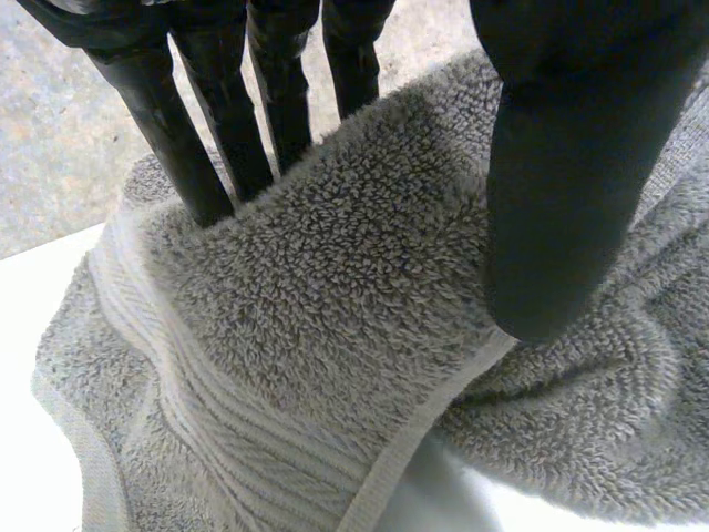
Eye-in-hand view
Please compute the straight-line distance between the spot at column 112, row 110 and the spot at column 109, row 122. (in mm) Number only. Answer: 17
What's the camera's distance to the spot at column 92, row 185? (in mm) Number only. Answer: 595
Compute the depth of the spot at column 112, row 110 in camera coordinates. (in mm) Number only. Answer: 572
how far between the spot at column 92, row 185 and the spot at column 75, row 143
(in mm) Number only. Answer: 57
